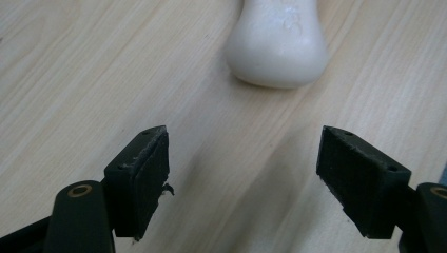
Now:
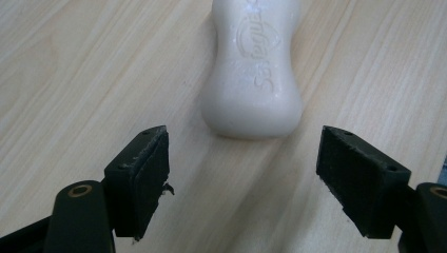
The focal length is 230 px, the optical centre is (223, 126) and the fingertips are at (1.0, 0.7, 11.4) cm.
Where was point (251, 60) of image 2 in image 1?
[280, 4]
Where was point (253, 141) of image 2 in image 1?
[275, 91]
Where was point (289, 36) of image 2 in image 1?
out of view
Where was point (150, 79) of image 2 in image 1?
[172, 30]
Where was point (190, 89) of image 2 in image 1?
[212, 42]
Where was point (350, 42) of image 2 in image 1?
[374, 6]
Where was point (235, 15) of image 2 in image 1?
out of view
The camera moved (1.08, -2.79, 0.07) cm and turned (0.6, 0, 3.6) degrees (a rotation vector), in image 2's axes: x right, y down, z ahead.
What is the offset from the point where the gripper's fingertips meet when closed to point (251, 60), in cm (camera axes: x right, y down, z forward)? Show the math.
Match in image 1: (280, 4)
Lens distortion: small
Corrected for the turn = (280, 4) rotated by (-0.6, 0, -3.6) degrees = (272, 4)
Parallax in y = 4 - 60 = -56 px
Pixels from centre = 4 - 126 = -122 px
Depth = (focal length * move down - pixels from centre * move ahead) / parallax = (230 * (-2.79) - (-122) * 0.07) / (-56) = (-641.7 - (-8.54)) / (-56) = -633.16 / (-56) = 11.3 cm
Right of the camera = (x - centre x) * depth / focal length = (251 - 223) * 11.3 / 230 = 1.4 cm
Down from the camera = (y - centre y) * depth / focal length = (60 - 126) * 11.3 / 230 = -3.2 cm
Offset = (right, down, depth) - fingertips = (1.4, -3.2, 11.3) - (1.0, 0.7, 11.4) = (0.4, -3.9, -0.1) cm
Would closing now pinch that exact spot? no
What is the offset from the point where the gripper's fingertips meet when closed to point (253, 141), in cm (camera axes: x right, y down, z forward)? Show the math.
Match in image 1: (275, 91)
Lens distortion: small
Corrected for the turn = (275, 91) rotated by (-0.6, 0, -3.6) degrees = (273, 90)
Parallax in y = 90 - 141 = -51 px
Pixels from centre = 90 - 126 = -36 px
Depth = (focal length * move down - pixels from centre * move ahead) / parallax = (230 * (-2.79) - (-36) * 0.07) / (-51) = (-641.7 - (-2.52)) / (-51) = -639.18 / (-51) = 12.5 cm
Right of the camera = (x - centre x) * depth / focal length = (253 - 223) * 12.5 / 230 = 1.6 cm
Down from the camera = (y - centre y) * depth / focal length = (141 - 126) * 12.5 / 230 = 0.8 cm
Offset = (right, down, depth) - fingertips = (1.6, 0.8, 12.5) - (1.0, 0.7, 11.4) = (0.6, 0.1, 1.1) cm
Would closing now pinch that exact spot? maybe
